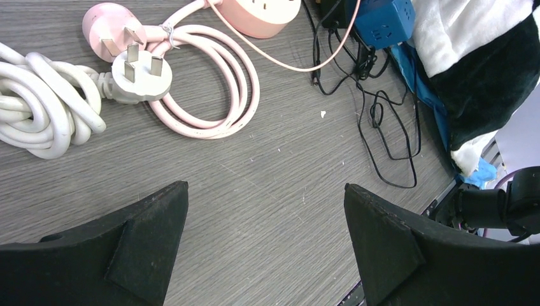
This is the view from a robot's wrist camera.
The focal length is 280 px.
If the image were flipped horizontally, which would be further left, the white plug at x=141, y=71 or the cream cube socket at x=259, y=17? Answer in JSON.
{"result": "the cream cube socket"}
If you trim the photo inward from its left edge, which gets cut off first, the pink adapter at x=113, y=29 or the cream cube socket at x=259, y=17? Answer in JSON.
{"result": "the pink adapter"}
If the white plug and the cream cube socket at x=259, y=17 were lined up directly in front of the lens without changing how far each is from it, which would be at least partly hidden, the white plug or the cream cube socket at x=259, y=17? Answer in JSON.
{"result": "the cream cube socket"}
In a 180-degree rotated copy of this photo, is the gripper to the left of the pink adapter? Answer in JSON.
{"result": "yes"}
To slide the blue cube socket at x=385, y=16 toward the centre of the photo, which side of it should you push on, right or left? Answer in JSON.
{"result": "right"}
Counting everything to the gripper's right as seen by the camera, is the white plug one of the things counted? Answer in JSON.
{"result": "no"}
